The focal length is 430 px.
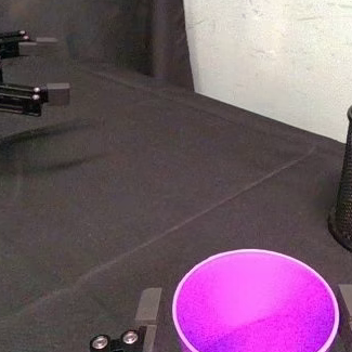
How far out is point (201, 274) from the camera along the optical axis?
0.539 feet

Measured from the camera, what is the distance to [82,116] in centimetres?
57.6

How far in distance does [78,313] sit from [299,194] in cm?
21.5

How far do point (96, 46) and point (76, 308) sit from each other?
69.9 centimetres

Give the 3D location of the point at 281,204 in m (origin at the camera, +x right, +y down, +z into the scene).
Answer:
(0.092, 0.025, 0.368)

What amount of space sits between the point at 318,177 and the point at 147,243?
0.185 metres

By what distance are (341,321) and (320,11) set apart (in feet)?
2.329

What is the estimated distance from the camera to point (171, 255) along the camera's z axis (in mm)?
317

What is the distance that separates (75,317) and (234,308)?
132mm

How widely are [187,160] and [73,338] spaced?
235mm

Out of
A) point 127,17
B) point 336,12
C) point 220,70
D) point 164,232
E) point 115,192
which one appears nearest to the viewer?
point 164,232

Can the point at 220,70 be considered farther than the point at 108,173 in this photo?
Yes

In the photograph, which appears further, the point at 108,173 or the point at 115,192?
the point at 108,173

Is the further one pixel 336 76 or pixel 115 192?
pixel 336 76

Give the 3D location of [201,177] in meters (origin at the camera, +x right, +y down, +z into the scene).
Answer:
(0.026, 0.001, 0.419)

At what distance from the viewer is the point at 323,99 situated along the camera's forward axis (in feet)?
2.596

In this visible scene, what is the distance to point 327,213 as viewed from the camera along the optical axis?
352mm

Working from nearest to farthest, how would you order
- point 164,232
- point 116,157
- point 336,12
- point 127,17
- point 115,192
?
point 164,232, point 115,192, point 116,157, point 336,12, point 127,17

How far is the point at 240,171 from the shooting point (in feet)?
1.392

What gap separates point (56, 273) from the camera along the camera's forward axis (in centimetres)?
30.6

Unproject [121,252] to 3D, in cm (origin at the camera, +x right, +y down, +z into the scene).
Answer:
(-3.9, 5.6, 32.3)

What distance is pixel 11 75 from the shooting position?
759 millimetres

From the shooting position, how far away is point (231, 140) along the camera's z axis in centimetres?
49.3
